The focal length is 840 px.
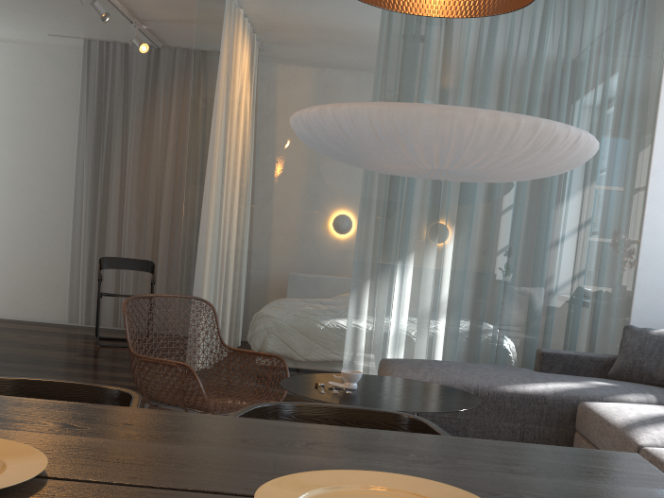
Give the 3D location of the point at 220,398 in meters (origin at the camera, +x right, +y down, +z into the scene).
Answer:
(-0.60, 0.80, 4.46)

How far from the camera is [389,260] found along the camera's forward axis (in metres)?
5.28

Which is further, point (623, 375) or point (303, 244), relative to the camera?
point (303, 244)

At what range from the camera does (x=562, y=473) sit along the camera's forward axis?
1492mm

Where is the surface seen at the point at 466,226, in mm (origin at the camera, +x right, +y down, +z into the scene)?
(840, -139, 5255)

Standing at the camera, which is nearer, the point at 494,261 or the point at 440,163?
the point at 440,163

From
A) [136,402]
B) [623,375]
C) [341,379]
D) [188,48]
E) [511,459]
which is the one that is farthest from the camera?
[188,48]

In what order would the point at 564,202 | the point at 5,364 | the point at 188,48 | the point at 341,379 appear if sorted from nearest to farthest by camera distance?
the point at 341,379 < the point at 564,202 < the point at 5,364 < the point at 188,48

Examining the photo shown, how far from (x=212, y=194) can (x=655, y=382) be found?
2.87 m

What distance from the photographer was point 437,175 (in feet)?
14.0

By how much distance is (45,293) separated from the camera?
28.7 feet

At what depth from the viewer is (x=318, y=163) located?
5.30 m

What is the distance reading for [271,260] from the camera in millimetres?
5314

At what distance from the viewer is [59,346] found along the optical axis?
7156 mm

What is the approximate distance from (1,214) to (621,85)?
246 inches

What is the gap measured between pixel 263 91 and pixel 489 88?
54.7 inches

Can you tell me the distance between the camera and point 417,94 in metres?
5.27

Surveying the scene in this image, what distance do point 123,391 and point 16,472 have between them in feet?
2.61

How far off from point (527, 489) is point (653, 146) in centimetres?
430

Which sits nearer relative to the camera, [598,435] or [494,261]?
[598,435]

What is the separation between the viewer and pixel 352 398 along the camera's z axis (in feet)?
10.6

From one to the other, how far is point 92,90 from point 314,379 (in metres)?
5.61

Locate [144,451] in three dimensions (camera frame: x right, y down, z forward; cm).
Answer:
(-32, 35, 142)
